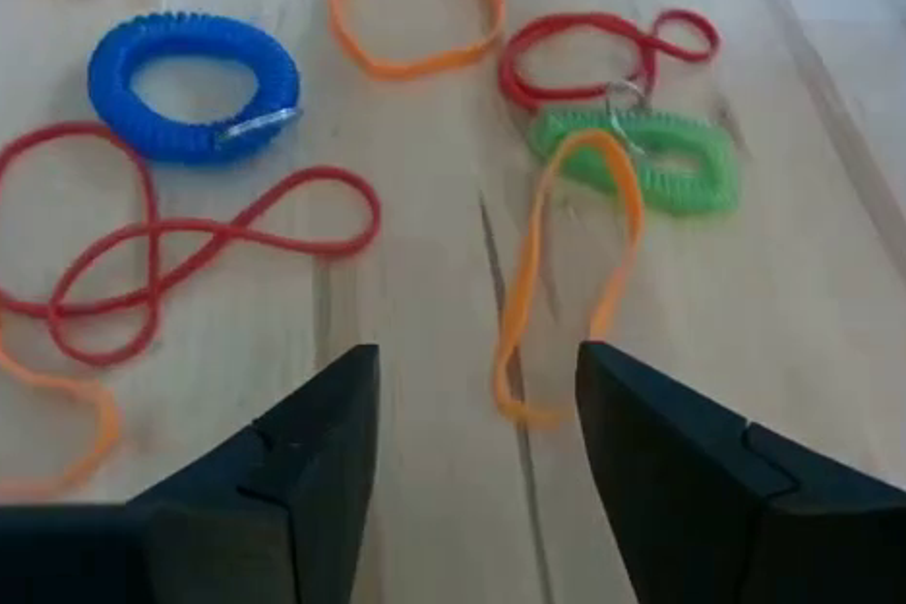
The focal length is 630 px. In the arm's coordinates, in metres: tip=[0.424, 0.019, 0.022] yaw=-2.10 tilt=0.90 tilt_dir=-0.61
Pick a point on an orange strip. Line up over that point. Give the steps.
Orange strip: pixel (519, 411)
Where the gripper would land: (465, 434)
Error right in the image: about 0.013 m
Error up in the image: about 0.006 m
Image right, in the arm's axes = (cos(yaw), sin(yaw)) = (cos(-2.10), sin(-2.10)) = (-0.505, -0.863)
Image up, in the arm's axes = (-sin(yaw), cos(yaw)) = (0.863, -0.505)
Move = error right * image right + error up * image up = 0.013 * (-0.505, -0.863) + 0.006 * (0.863, -0.505) = (-0.001, -0.014) m
New position = tip + move = (0.424, 0.019) + (-0.001, -0.014) = (0.423, 0.005) m
Length of the move = sqrt((-0.001)^2 + (-0.014)^2) = 0.014 m
Already lined up (within 0.02 m)? 0.014 < 0.02, so yes
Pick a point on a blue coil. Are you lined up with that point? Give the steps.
Blue coil: pixel (153, 35)
Where the gripper would land: (465, 434)
Error right in the image: about -0.084 m
Error up in the image: about 0.102 m
Image right, in the arm's axes = (cos(yaw), sin(yaw)) = (cos(-2.10), sin(-2.10)) = (-0.505, -0.863)
Image up, in the arm's axes = (-sin(yaw), cos(yaw)) = (0.863, -0.505)
Move = error right * image right + error up * image up = -0.084 * (-0.505, -0.863) + 0.102 * (0.863, -0.505) = (0.130, 0.021) m
New position = tip + move = (0.424, 0.019) + (0.130, 0.021) = (0.554, 0.040) m
Length of the move = sqrt(0.130^2 + 0.021^2) = 0.132 m
Lined up (within 0.02 m)? 0.132 >= 0.02, so no
